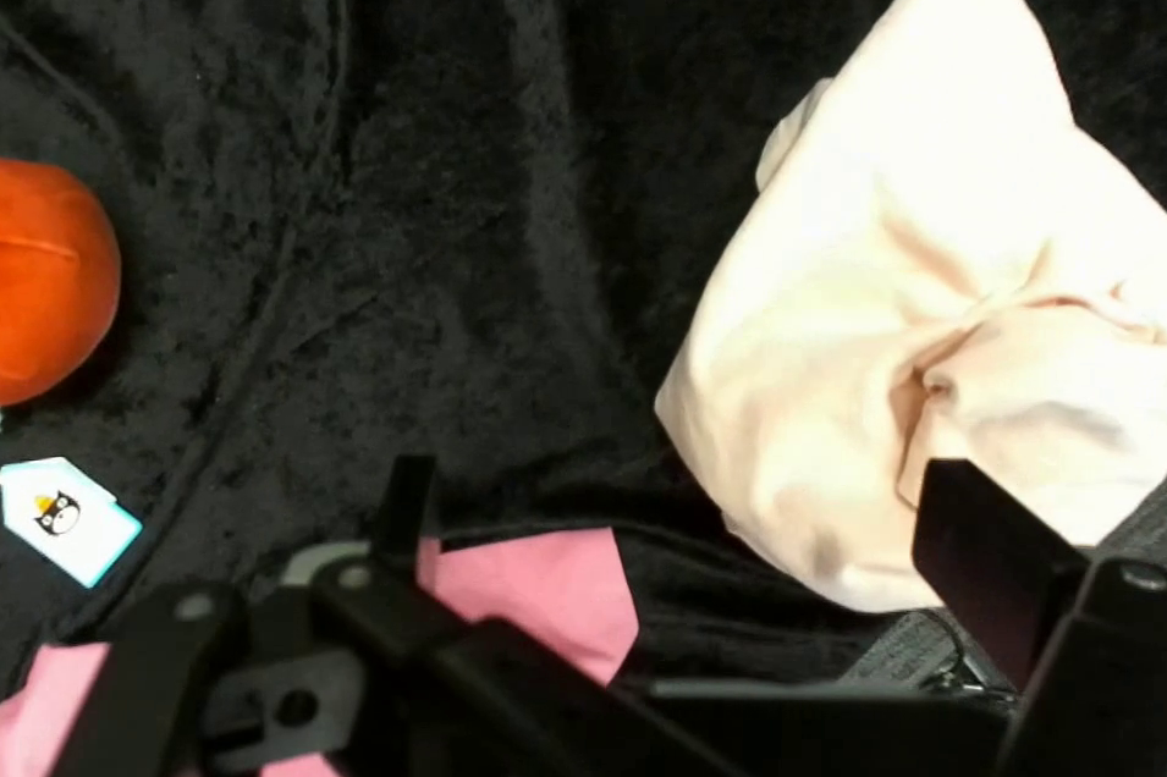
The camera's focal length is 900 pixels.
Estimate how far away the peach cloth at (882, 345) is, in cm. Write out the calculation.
True span: about 18.7 cm
Opposite edges: (694, 476), (1131, 173)
Apparent span = sqrt((1131 - 694)^2 + (476 - 173)^2) = 532 px
Distance = focal length * true span / apparent span = 900 * 18.7 / 532 = 31.6 cm
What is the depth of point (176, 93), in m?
0.324
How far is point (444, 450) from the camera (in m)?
0.348
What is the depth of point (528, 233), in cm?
33.9
